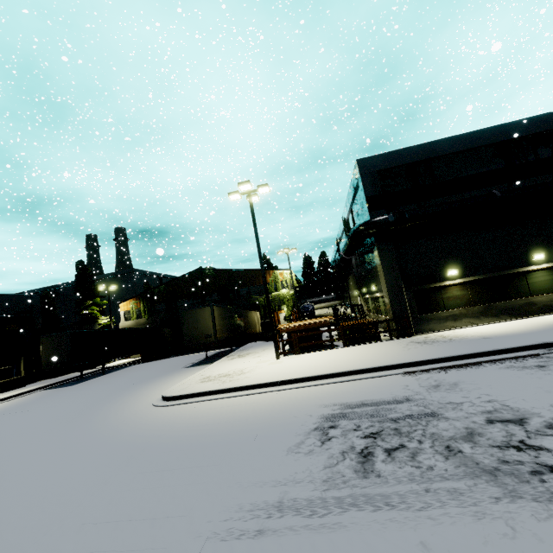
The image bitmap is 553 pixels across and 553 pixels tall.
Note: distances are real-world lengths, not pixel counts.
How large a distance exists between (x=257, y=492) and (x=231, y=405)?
5.07 metres

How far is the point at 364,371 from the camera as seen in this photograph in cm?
1011

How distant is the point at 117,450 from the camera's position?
290 inches

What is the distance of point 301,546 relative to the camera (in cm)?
341

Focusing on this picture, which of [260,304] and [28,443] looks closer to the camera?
[28,443]

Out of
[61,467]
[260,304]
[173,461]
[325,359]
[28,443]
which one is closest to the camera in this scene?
[173,461]

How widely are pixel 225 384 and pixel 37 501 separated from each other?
6.62 meters

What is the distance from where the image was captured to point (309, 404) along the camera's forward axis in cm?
820

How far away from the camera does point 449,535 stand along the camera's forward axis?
320 centimetres

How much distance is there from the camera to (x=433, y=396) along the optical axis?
23.7 ft

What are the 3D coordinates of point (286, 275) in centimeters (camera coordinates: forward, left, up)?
(3491, -125, 16)

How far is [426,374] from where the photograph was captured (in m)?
9.04

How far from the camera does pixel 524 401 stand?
6.07 meters

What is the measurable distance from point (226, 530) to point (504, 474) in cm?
405

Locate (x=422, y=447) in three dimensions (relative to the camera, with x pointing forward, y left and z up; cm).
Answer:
(504, -266, -311)

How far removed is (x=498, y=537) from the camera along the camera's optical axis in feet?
10.1

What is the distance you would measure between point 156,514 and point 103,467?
10.0ft

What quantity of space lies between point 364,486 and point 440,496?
1042mm

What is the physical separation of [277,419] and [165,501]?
3.35 meters

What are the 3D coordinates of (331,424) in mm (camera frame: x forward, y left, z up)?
(6621, -1314, -3548)

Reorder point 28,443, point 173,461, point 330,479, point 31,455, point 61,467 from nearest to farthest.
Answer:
point 330,479
point 173,461
point 61,467
point 31,455
point 28,443

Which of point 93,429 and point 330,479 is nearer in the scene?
point 330,479

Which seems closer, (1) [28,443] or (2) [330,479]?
(2) [330,479]
